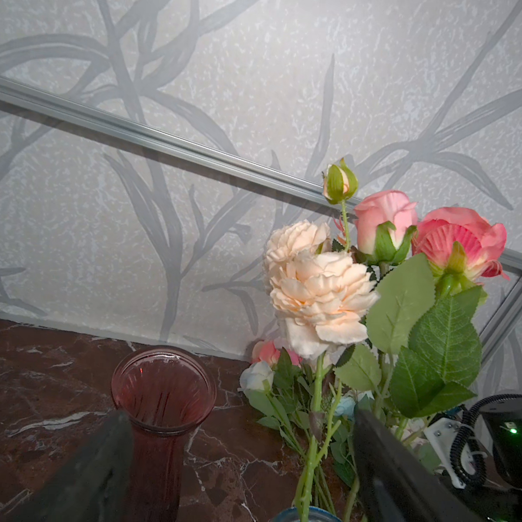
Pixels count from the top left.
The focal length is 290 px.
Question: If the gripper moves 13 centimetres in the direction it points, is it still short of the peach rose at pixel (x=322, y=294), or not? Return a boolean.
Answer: False

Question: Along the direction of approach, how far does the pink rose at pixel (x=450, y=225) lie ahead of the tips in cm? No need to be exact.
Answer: 17 centimetres.

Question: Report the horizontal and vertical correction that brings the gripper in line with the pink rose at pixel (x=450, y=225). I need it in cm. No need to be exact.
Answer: 18 centimetres right and 0 centimetres up.

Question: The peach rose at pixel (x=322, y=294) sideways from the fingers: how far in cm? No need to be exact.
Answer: 5 centimetres right.

